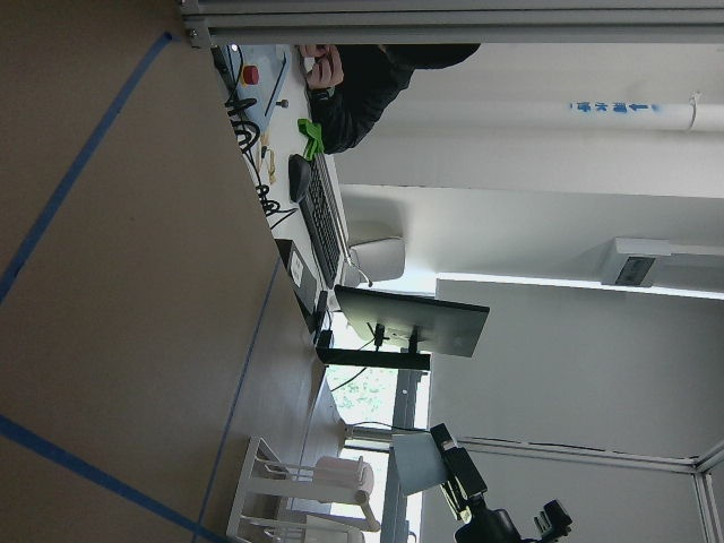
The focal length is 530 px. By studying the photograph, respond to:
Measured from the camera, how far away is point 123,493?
456 mm

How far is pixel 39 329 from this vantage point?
0.351 meters

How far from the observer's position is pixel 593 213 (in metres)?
2.395

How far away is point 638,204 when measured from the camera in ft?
7.566

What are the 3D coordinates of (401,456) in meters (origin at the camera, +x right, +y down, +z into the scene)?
(0.052, 0.246, 0.712)

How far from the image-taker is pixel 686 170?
228.8 centimetres

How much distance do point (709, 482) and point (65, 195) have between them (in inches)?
60.60

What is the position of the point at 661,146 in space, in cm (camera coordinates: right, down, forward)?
(134.7, -57.9, 236.8)

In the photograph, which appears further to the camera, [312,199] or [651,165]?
[651,165]

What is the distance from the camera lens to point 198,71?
536 millimetres

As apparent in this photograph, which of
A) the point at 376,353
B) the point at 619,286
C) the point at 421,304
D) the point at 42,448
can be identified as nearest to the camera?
the point at 42,448

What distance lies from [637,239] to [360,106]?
1736 mm

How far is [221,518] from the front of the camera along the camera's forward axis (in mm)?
664

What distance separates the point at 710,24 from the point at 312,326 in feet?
3.324

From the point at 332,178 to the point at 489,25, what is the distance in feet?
3.622

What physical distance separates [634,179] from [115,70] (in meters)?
2.351

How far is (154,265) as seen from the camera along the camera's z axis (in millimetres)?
482

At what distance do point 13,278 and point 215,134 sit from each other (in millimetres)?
308

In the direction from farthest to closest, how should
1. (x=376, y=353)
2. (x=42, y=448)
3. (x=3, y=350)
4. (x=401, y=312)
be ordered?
(x=376, y=353)
(x=401, y=312)
(x=42, y=448)
(x=3, y=350)

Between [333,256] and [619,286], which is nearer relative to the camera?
[333,256]

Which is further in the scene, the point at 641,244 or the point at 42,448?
the point at 641,244

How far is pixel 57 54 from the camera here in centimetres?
35.0

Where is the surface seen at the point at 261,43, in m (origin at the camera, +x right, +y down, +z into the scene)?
(-0.096, -0.221, 0.502)
